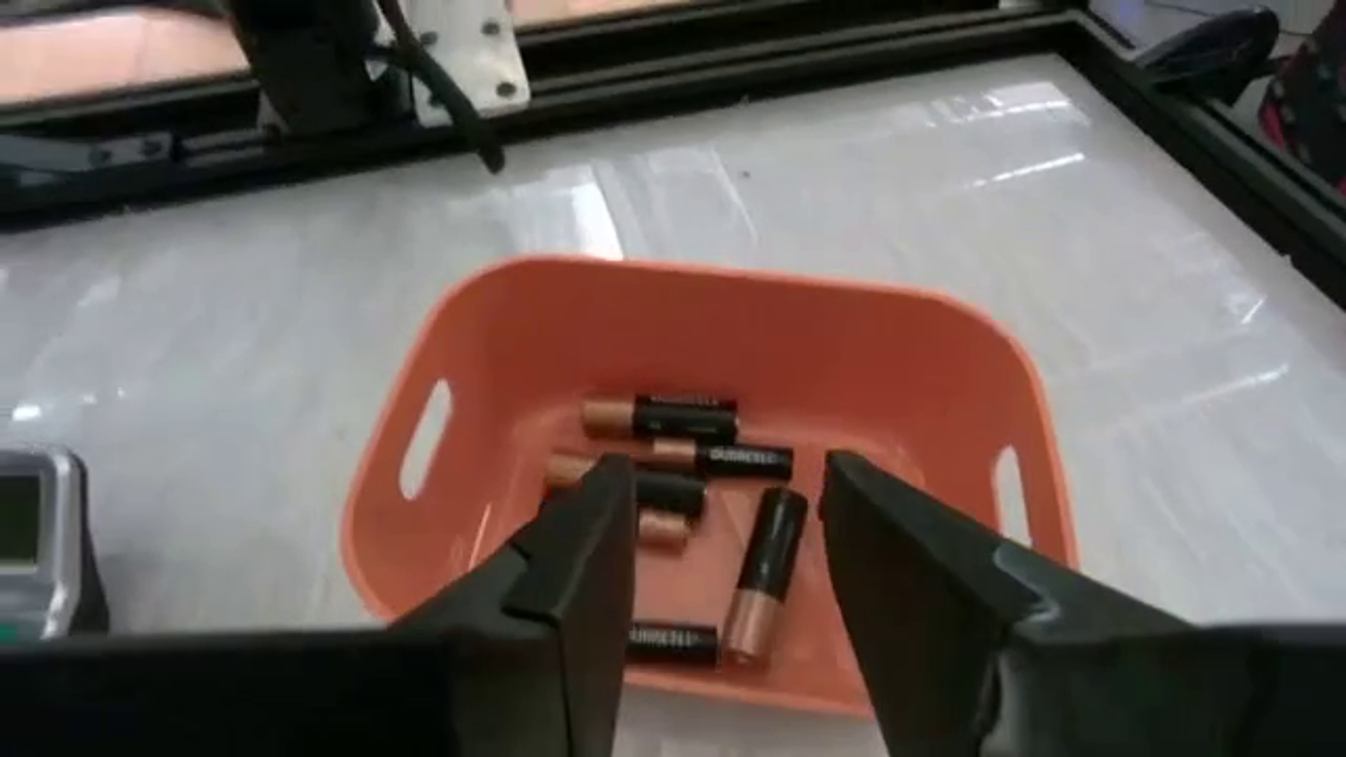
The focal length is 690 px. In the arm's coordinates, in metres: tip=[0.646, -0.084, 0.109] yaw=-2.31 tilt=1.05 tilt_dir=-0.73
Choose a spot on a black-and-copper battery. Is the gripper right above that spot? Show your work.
Black-and-copper battery: at (783, 507)
Going straight down, the gripper lands at: (721, 667)
Error right in the image ≈ 0.019 m
Error up in the image ≈ 0.042 m
Image right, in the arm's axes = (cos(yaw), sin(yaw)) = (cos(-2.31), sin(-2.31)) = (-0.674, -0.739)
Image up, in the arm's axes = (-sin(yaw), cos(yaw)) = (0.739, -0.674)
Move = error right × image right + error up × image up = 0.019 × (-0.674, -0.739) + 0.042 × (0.739, -0.674) = (0.018, -0.042) m
Goal = tip + move = (0.646, -0.084) + (0.018, -0.042) = (0.664, -0.126) m
Distance to move = √(0.018² + (-0.042)²) = 0.046 m
Lined up (within 0.02 m)? 0.046 ≥ 0.02, so no
